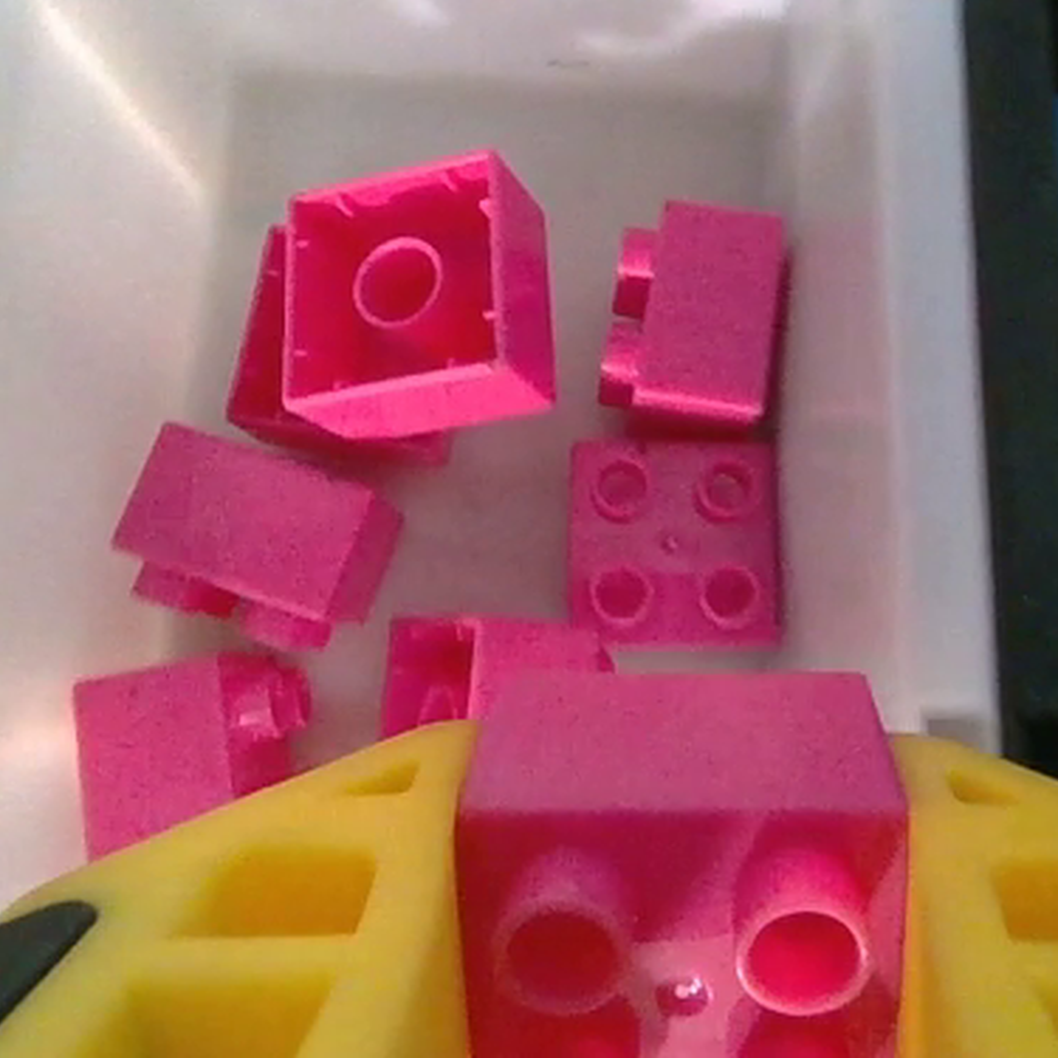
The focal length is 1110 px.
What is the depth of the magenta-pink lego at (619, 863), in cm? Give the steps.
True size ≈ 2.9 cm
Edge pixels: (458, 863), (904, 863)
Size in the image = 904 - 458 = 446 px
Distance from the camera = focal length × true size / size in the image = 1110 × 2.9 / 446 = 7.2 cm
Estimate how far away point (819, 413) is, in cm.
14.8
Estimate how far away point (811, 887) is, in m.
0.067
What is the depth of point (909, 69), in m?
0.129
